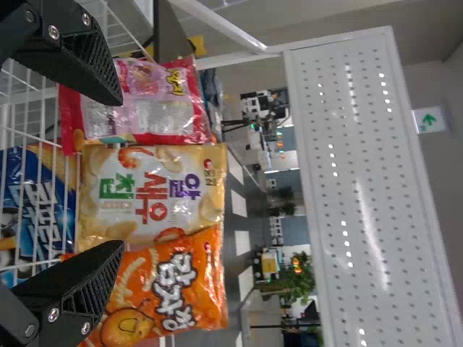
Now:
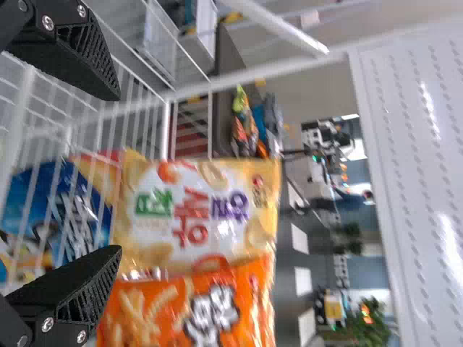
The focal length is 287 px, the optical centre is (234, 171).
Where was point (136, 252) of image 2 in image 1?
[102, 230]
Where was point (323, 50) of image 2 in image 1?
[262, 47]
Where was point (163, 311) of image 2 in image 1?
[134, 278]
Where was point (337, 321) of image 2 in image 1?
[272, 274]
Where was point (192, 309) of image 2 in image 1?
[158, 273]
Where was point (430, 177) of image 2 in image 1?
[340, 160]
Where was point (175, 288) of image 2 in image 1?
[143, 258]
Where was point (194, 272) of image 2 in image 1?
[157, 243]
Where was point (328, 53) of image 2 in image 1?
[266, 50]
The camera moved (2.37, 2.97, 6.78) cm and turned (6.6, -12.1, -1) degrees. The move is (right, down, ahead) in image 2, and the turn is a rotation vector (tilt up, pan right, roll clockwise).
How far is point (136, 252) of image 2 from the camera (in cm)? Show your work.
Same point in image 1: (102, 230)
Lens distortion: small
Corrected for the turn = (102, 230) rotated by (-6.6, 12.1, 1) degrees = (166, 258)
Shift in x = 166 − 136 = 30 px
Pixels from centre = 166 − 234 = -68 px
Depth = (focal length × move right − pixels from centre × move ahead) ÷ shift = (287 × 2.37 − (-68) × 6.78) ÷ 30 = (680.19 − (-461.04)) ÷ 30 = 1141.23 ÷ 30 = 38.0 cm
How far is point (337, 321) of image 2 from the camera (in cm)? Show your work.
Same point in image 1: (272, 274)
Lens distortion: small
Corrected for the turn = (272, 274) rotated by (-6.6, 12.1, 1) degrees = (338, 321)
Shift in x = 338 − 337 = 1 px, too small to triangulate
Depth ≈ 628.0 cm
